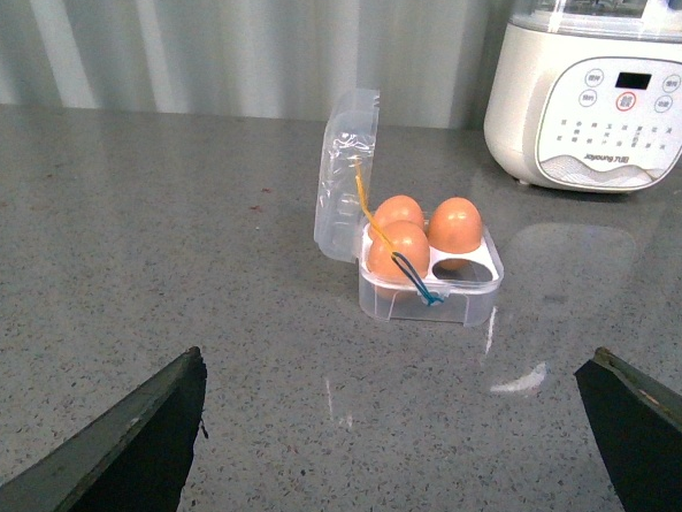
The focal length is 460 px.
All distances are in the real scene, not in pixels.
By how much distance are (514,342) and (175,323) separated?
232 mm

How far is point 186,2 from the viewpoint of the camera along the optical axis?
2.254ft

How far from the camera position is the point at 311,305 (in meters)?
0.337

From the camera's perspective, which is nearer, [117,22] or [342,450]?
[342,450]

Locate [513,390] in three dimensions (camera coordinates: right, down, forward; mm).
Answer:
(104, 81, 271)

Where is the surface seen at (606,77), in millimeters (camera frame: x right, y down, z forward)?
(261, -175, 446)

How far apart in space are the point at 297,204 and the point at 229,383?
25.7 centimetres

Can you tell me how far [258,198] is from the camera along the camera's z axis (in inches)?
19.60

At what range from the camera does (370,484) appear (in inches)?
8.50

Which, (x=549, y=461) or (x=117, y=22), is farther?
(x=117, y=22)

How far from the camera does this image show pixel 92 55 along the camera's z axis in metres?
0.736

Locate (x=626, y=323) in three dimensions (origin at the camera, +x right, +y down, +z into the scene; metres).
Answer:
(0.211, 0.050, 0.331)

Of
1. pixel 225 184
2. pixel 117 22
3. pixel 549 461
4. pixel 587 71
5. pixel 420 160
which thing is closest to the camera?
pixel 549 461

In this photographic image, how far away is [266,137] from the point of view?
27.51 inches

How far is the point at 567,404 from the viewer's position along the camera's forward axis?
10.31 inches

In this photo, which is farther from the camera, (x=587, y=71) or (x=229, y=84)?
(x=229, y=84)

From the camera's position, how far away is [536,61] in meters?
0.478

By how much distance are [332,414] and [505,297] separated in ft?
0.585

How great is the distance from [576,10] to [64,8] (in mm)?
708

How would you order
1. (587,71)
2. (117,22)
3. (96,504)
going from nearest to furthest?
(96,504) → (587,71) → (117,22)

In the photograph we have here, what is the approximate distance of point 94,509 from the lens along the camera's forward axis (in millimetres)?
63

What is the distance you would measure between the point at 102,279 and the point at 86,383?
0.372 ft

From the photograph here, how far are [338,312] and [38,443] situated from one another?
189mm
